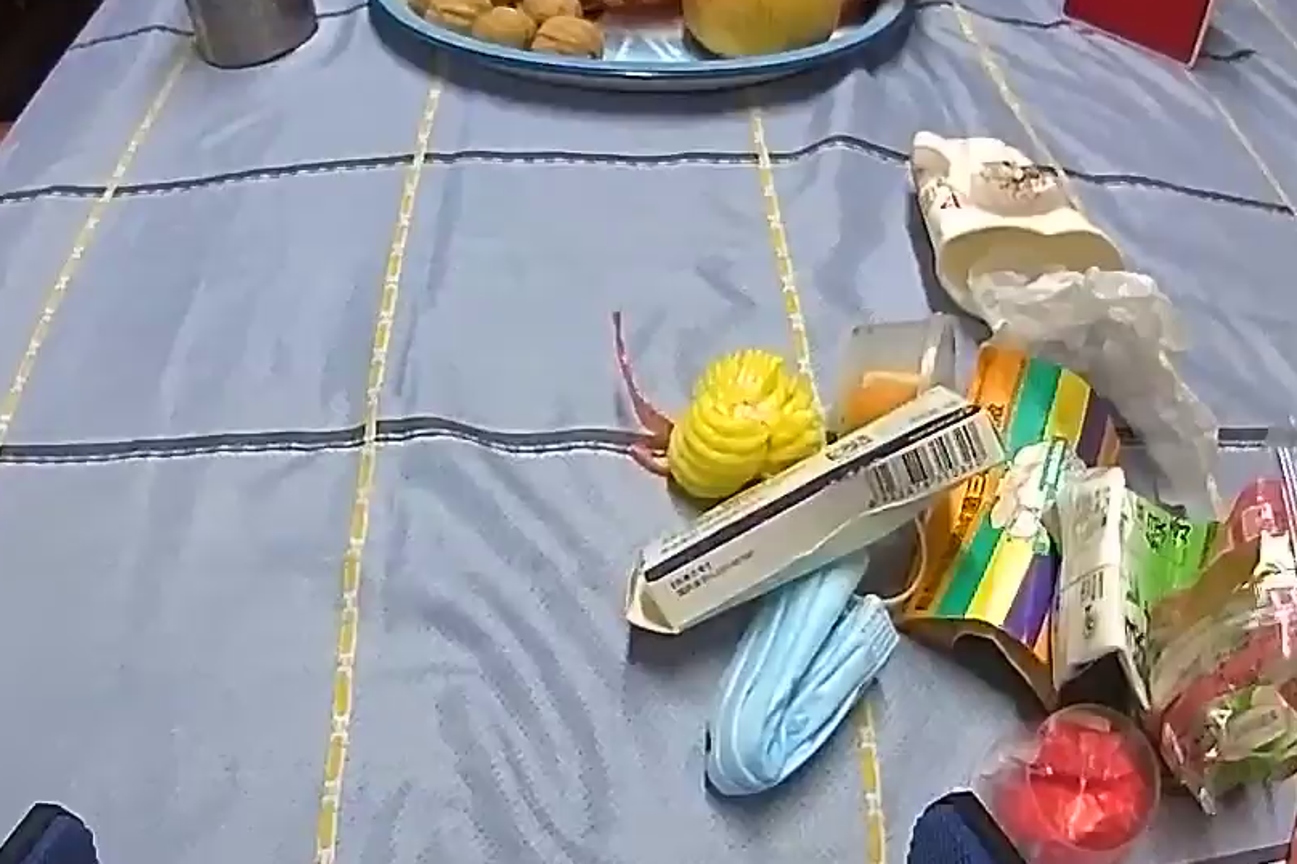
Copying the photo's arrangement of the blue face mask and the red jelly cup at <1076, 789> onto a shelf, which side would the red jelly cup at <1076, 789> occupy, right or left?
Right
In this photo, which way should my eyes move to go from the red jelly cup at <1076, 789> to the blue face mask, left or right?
Left
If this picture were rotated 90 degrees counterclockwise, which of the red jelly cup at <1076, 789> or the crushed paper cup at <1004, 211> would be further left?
The crushed paper cup
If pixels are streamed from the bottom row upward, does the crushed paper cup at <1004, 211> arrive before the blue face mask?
No
